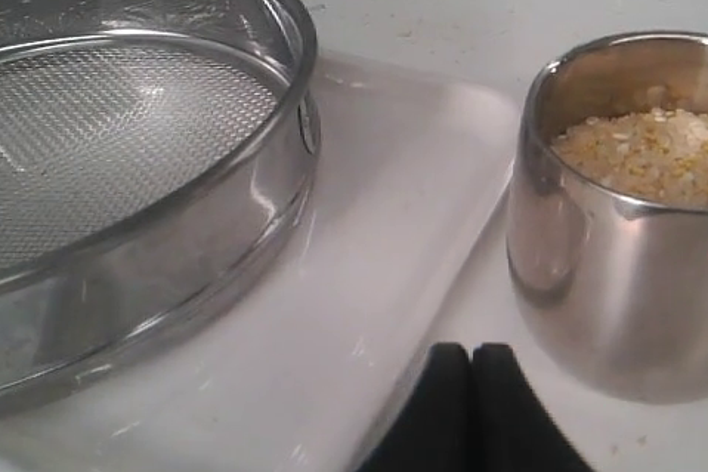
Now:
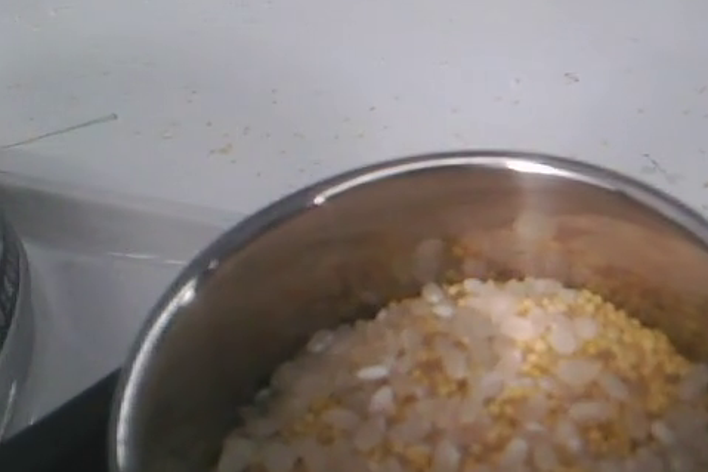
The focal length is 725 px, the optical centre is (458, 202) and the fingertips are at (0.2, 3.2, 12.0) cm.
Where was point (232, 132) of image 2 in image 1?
[410, 22]
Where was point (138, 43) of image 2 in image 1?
out of view
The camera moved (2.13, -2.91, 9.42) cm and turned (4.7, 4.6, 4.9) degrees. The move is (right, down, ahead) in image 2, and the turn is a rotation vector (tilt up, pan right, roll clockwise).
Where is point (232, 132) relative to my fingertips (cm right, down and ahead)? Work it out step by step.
In image 1: (410, 22)
Lens distortion: small
Corrected for the turn = (410, 22) rotated by (-4.7, -4.6, -4.9) degrees = (340, 90)
Parallax in x = 340 − 232 = 108 px
Pixels from centre = 340 − 458 = -118 px
Depth = (focal length × move right − pixels from centre × move ahead) ÷ parallax = (725 × 2.13 − (-118) × 9.42) ÷ 108 = (1544.25 − (-1111.56)) ÷ 108 = 2655.81 ÷ 108 = 24.6 cm
Right of the camera = (x − centre x) × depth ÷ focal length = (232 − 458) × 24.6 ÷ 725 = -7.7 cm
Down from the camera = (y − centre y) × depth ÷ focal length = (132 − 202) × 24.6 ÷ 725 = -2.4 cm
Offset = (right, down, depth) − fingertips = (-7.7, -2.4, 24.6) − (0.2, 3.2, 12.0) = (-7.9, -5.6, 12.6) cm
Is that point where the fingertips would close? no
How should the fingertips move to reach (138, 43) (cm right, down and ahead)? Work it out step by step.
In image 1: out of view, so can't triangulate
Depth ≈ 31.2 cm
Right of the camera ≈ -13.6 cm
Down from the camera ≈ -6.8 cm
Offset = (right, down, depth) − fingertips = (-13.6, -6.8, 31.2) − (0.2, 3.2, 12.0) = (-13.8, -10.0, 19.2) cm
Is that point where the fingertips would close? no
